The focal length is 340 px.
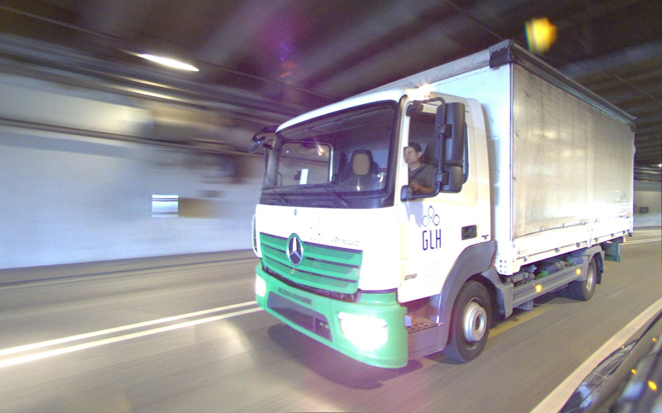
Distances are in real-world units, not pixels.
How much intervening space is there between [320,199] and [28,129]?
7.47 meters

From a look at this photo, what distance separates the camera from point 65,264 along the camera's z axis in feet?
24.2

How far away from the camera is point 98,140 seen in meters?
8.07

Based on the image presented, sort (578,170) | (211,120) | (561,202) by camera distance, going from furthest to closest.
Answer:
1. (211,120)
2. (578,170)
3. (561,202)

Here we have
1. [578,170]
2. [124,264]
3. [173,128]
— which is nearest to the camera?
[578,170]

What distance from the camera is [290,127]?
4347 mm

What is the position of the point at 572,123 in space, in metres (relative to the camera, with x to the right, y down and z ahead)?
(3.17, -0.98, 4.41)

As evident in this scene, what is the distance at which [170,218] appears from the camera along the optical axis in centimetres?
904

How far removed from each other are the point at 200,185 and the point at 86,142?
276 centimetres

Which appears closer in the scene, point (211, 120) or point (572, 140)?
point (572, 140)

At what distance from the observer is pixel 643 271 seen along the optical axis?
313 inches

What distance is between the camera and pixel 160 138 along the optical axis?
8.52m

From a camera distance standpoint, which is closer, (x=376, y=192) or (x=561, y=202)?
(x=376, y=192)

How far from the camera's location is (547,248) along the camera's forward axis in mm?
3990

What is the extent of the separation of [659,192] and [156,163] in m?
35.0

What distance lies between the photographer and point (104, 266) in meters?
7.22

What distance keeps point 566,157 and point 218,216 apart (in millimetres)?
8339

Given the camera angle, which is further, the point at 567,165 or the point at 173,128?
the point at 173,128

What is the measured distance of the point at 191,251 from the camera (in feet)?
30.7

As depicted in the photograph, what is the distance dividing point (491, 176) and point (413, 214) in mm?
1216

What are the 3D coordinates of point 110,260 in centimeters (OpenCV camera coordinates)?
(-508, 130, 805)

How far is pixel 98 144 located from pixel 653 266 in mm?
13877

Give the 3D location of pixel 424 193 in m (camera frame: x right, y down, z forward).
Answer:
(0.83, -0.07, 2.88)
